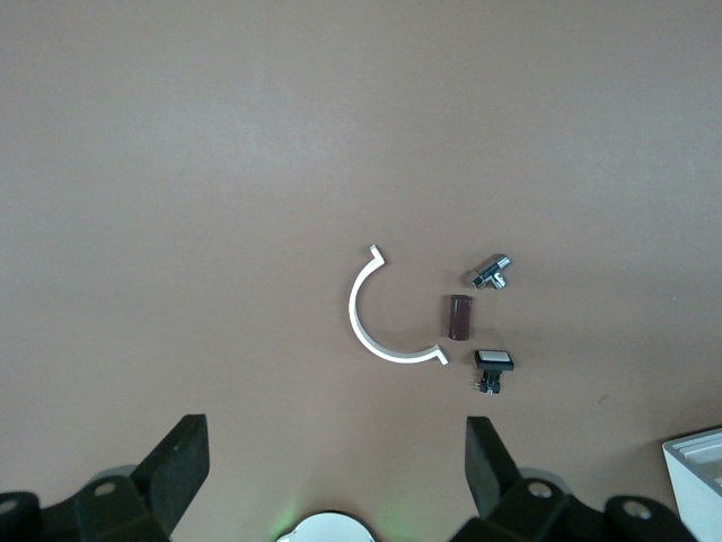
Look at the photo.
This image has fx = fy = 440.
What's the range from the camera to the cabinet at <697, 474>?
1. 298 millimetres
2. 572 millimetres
2.
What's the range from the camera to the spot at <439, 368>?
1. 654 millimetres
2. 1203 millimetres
1.
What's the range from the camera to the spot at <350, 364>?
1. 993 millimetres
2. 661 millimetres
2.
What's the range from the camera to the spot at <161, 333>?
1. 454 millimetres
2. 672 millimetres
2.
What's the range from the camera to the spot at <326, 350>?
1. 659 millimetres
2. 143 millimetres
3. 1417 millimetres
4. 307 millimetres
1.
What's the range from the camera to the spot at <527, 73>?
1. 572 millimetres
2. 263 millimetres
1.
